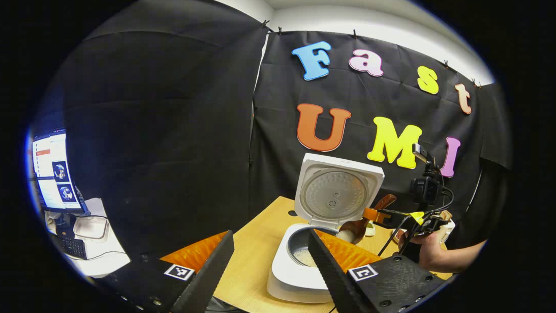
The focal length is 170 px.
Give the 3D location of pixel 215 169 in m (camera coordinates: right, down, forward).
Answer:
(-0.340, 0.079, 0.838)

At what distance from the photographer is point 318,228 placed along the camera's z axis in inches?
17.74

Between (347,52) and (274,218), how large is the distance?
1.192 m

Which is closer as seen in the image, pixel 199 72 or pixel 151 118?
pixel 151 118

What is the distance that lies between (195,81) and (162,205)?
0.672 m

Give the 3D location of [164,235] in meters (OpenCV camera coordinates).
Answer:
(-0.585, 0.452, 0.583)

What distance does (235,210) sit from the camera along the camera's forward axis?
3.324ft

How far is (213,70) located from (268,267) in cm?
96.8

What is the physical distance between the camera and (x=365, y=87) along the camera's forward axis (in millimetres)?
794

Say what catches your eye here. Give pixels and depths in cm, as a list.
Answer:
- lid [337,191]: 41.4 cm
- counter [253,262]: 39.3 cm
- open rice cooker [304,267]: 26.5 cm

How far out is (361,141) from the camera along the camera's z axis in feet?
2.780

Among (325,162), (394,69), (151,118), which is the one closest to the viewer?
(325,162)

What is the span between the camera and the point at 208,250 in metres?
0.095

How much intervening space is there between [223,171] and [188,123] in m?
0.372

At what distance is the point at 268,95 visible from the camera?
96.8 centimetres

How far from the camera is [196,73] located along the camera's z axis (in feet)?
1.971

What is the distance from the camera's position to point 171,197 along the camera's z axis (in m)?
0.626

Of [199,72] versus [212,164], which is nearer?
[199,72]
